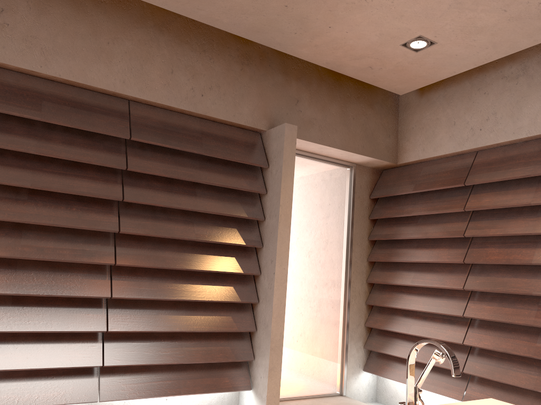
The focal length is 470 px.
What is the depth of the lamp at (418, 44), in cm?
303.4
